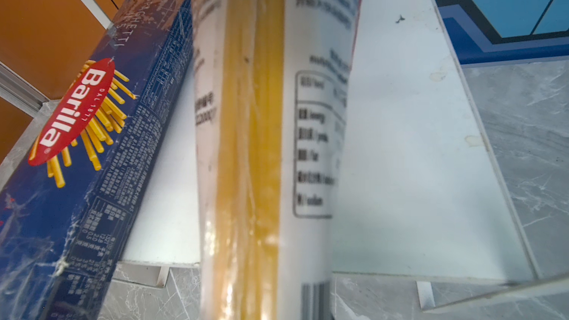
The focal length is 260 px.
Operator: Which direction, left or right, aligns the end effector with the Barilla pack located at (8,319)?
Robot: Left.
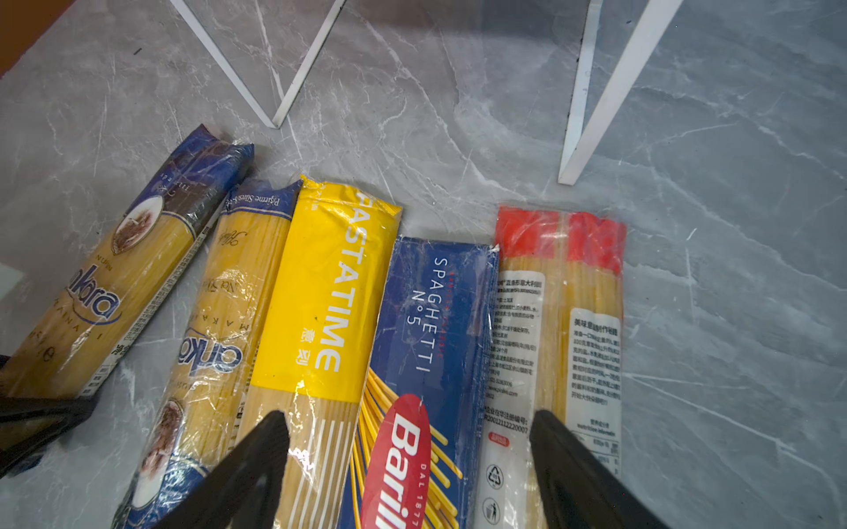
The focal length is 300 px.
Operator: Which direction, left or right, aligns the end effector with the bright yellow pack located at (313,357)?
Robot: Left.
